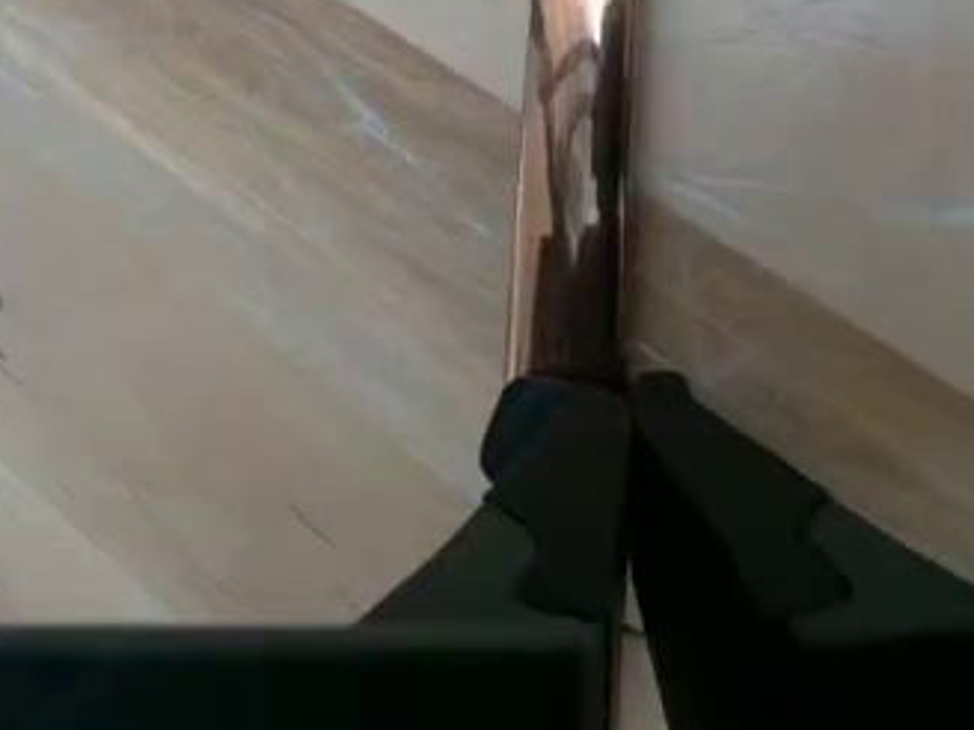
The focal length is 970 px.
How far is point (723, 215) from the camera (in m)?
0.101
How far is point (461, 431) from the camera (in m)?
0.108
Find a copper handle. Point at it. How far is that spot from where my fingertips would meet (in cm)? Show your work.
Where the fingertips would meet: at (636, 420), depth ≈ 10.9 cm
Copper handle: at (565, 265), depth ≈ 10.4 cm
Forward = object depth − fingertip depth = 10.4 − 10.9 = -0.5 cm
Right of the fingertips ≈ -0.8 cm
Down from the fingertips ≈ -1.8 cm
Total distance = √(forward² + right² + down²) = √((-0.5)² + (-0.8)² + (-1.8)²) = 2.0 cm
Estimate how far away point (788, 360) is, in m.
0.101
